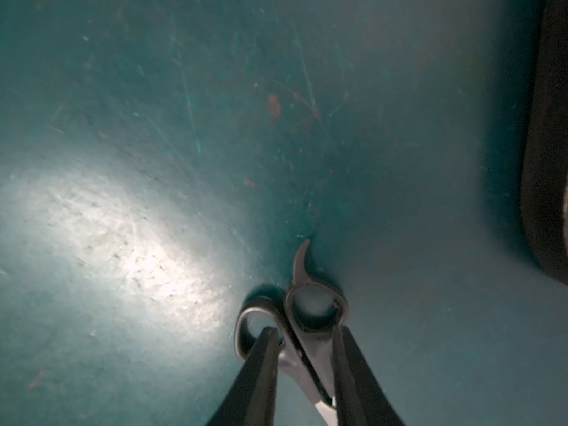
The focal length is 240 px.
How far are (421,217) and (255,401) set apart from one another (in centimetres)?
9.5

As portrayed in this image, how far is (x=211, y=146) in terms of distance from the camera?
3.83 inches

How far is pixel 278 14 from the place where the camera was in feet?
0.290

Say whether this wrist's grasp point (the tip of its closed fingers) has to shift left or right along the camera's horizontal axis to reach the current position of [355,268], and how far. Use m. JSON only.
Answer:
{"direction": "right", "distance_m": 0.029}

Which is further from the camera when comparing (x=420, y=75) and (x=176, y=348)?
(x=176, y=348)

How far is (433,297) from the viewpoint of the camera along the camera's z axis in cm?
11.7

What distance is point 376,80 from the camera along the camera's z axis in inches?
3.73

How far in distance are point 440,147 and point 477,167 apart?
0.82 inches

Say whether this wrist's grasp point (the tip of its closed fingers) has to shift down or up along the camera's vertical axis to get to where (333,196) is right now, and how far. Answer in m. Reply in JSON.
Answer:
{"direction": "up", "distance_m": 0.057}

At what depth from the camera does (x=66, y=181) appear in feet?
0.321

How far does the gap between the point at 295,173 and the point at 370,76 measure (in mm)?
47

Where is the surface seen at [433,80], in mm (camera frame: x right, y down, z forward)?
(62, -51, 96)

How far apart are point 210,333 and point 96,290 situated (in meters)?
0.052

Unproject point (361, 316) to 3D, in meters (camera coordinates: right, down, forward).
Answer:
(0.039, 0.048, 0.117)

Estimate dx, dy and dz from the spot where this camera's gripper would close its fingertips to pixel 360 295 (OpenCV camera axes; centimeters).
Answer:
(3.3, -1.3, 1.9)

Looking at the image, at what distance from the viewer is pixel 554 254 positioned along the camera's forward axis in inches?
3.88

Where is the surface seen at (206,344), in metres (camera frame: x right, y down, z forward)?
(-0.037, 0.058, 0.116)

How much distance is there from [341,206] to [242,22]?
0.077 m

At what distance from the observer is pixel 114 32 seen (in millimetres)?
88

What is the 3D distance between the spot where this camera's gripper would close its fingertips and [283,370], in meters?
0.029

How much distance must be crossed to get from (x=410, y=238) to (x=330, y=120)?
0.206 feet

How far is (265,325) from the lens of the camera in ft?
0.378

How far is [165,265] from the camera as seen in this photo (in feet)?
0.350
